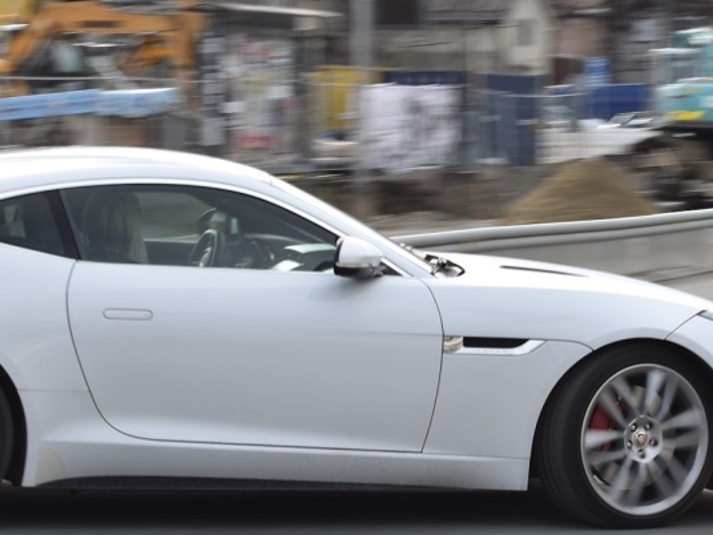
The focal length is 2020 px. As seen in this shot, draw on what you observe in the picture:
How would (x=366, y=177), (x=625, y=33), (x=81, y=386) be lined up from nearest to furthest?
(x=81, y=386) < (x=366, y=177) < (x=625, y=33)

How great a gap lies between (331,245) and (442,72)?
20.6m

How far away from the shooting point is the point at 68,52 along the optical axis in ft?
89.4

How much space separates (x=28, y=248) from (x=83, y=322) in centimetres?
34

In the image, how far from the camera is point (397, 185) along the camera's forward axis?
2446 cm

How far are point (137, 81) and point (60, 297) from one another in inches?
759

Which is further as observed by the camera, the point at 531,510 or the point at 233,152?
the point at 233,152

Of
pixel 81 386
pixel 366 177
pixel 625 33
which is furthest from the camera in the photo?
pixel 625 33

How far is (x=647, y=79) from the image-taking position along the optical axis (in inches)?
2881

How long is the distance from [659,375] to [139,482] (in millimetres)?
1863

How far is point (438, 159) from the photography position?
25.2 m

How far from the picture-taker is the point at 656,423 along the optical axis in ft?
23.6

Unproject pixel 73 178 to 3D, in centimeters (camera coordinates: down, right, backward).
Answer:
(-31, -98, -700)

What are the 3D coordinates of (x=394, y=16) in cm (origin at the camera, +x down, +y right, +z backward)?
(-257, 39, -2074)

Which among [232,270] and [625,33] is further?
[625,33]

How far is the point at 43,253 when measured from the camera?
6855mm

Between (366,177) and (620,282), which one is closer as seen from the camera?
(620,282)

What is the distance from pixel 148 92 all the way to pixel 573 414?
16828mm

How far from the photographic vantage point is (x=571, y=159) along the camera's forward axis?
2690cm

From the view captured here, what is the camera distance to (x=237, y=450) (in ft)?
22.6

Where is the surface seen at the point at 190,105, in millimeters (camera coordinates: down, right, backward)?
(-1944, -1991, -24230)

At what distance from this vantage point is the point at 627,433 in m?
7.18

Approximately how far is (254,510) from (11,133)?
16721 millimetres
